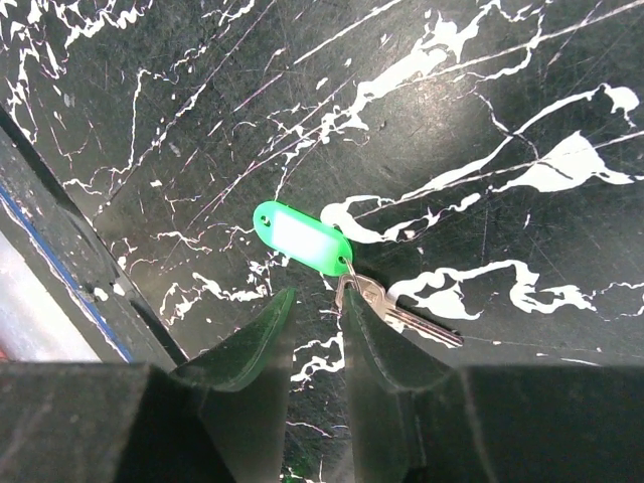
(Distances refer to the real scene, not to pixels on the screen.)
Tell me how far it is between the spot at pixel (289, 73) and the spot at pixel (298, 357).

~14.0 cm

camera to the spot at pixel (499, 355) longer than camera to the spot at pixel (135, 141)? True or false?

false

Which of these is closer to the viewer: the spot at pixel (298, 357) or the spot at pixel (371, 405)?

the spot at pixel (371, 405)

